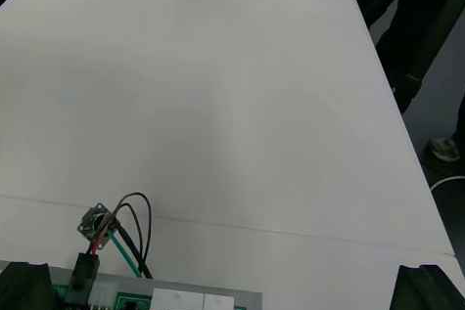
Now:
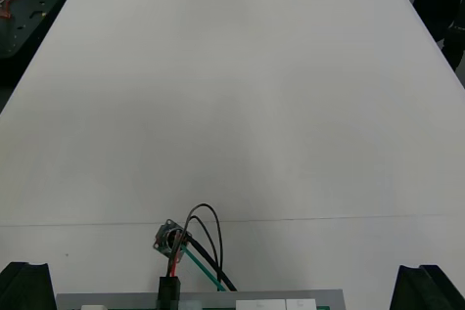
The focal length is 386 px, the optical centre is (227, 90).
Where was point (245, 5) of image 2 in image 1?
[218, 12]
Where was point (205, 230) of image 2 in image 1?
[135, 220]
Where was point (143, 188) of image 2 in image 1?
[79, 170]
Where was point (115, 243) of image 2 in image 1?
[37, 220]
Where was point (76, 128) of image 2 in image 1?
[20, 97]
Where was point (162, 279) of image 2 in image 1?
[81, 255]
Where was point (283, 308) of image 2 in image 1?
[200, 302]
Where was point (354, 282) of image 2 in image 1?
[274, 295]
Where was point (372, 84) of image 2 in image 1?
[324, 110]
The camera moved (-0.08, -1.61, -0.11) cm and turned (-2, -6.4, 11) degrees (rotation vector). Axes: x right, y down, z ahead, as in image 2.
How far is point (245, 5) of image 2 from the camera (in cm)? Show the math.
Match in image 1: (218, 12)
Lens distortion: small
With the camera's turn undone = (218, 12) rotated by (2, 6.4, -11) degrees = (245, -3)
Disparity in y = -3 - 5 = -8 px, too small to triangulate
Depth: about 78.2 cm
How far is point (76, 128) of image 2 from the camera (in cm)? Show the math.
Match in image 1: (20, 97)
Lens distortion: small
With the camera's turn undone = (20, 97) rotated by (2, 6.4, -11) degrees = (76, 117)
Disparity in y = 117 - 128 = -11 px
Pixels from centre = 117 - 90 = 27 px
Depth = (focal length * move down - pixels from centre * move ahead) / disparity = (386 * (-1.61) - 27 * (-0.11)) / (-11) = (-621.46 - (-2.97)) / (-11) = -618.49 / (-11) = 56.2 cm
